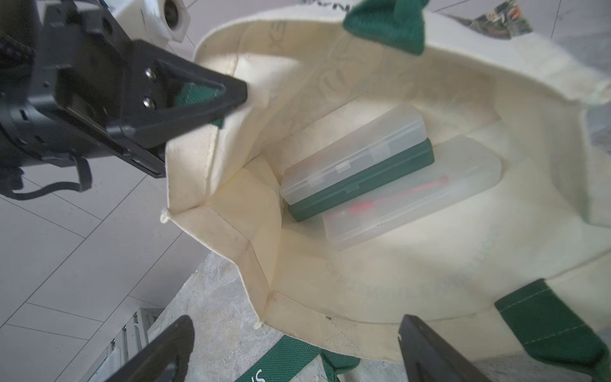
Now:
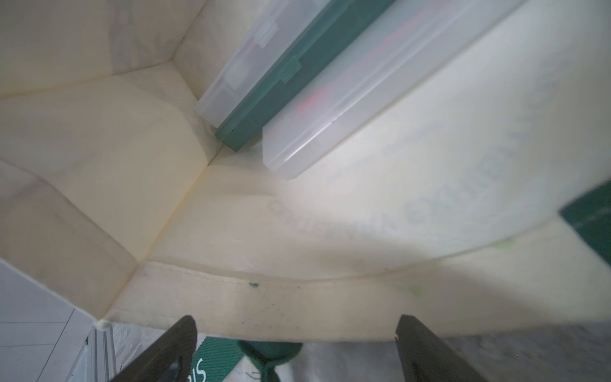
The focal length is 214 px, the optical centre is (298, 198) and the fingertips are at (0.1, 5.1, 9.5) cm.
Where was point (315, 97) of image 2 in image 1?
[364, 208]
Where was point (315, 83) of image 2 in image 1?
[363, 198]
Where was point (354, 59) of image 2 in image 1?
[391, 194]
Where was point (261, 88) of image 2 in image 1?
[329, 192]
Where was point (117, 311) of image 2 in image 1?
[266, 318]
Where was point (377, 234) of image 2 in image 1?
[403, 299]
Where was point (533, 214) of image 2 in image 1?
[483, 303]
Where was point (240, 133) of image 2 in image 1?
[306, 212]
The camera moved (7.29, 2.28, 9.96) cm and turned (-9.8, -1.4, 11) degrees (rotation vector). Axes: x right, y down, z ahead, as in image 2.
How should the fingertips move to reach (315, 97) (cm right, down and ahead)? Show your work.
Match in image 1: (364, 208)
Lens distortion: small, but non-square pixels can throw off triangulation
Estimated depth ~ 16.7 cm
Right of the camera ~ 1.4 cm
Down from the camera ~ -7.4 cm
Offset = (right, down, depth) - fingertips = (1.4, -7.4, 16.7) - (0.1, 5.1, 9.5) = (1.3, -12.5, 7.2) cm
Between the fingers? no
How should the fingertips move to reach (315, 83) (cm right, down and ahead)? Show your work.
Match in image 1: (363, 198)
Lens distortion: small, but non-square pixels can throw off triangulation
Estimated depth ~ 17.3 cm
Right of the camera ~ 1.4 cm
Down from the camera ~ -8.6 cm
Offset = (right, down, depth) - fingertips = (1.4, -8.6, 17.3) - (0.1, 5.1, 9.5) = (1.3, -13.7, 7.8) cm
Between the fingers? no
